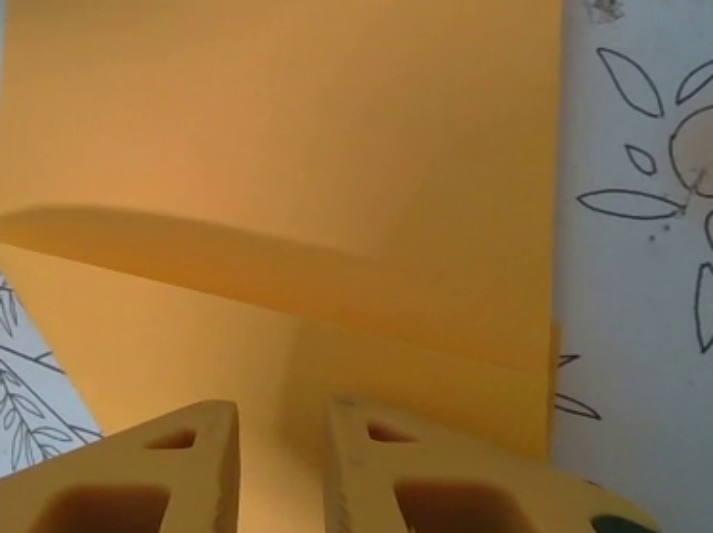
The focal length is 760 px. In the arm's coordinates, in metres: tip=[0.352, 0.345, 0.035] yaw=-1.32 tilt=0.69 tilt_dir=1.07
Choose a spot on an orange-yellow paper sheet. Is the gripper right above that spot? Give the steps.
Orange-yellow paper sheet: at (281, 50)
Spot straight below the gripper: (337, 402)
Gap right in the image ≈ -0.010 m
Gap up in the image ≈ 0.050 m
Image right, in the arm's axes = (cos(yaw), sin(yaw)) = (cos(-1.32), sin(-1.32)) = (0.248, -0.969)
Image up, in the arm's axes = (-sin(yaw), cos(yaw)) = (0.969, 0.248)
Move = gap right × image right + gap up × image up = -0.010 × (0.248, -0.969) + 0.050 × (0.969, 0.248) = (0.046, 0.022) m
New position = tip + move = (0.352, 0.345) + (0.046, 0.022) = (0.398, 0.367) m
Distance to move = √(0.046² + 0.022²) = 0.051 m
Lined up (within 0.02 m)? 0.051 ≥ 0.02, so no
